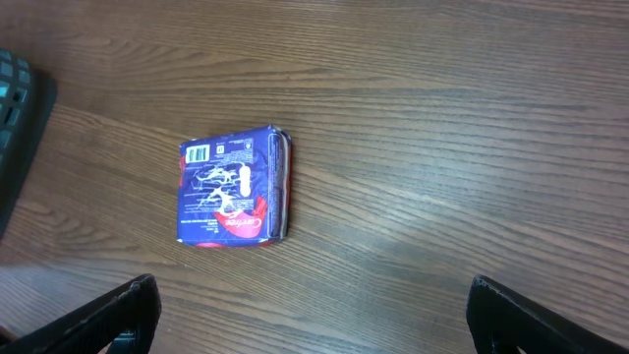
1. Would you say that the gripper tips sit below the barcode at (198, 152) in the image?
Yes.
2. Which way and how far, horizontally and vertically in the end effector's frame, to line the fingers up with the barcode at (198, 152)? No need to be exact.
Left by 130 mm, down by 55 mm.
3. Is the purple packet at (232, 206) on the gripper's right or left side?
Left.
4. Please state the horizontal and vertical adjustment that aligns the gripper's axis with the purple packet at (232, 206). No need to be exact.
Left by 85 mm, down by 97 mm.
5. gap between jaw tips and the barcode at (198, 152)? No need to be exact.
301 mm.
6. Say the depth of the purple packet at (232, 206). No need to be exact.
335 mm.
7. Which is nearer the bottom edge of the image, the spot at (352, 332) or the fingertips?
The spot at (352, 332).
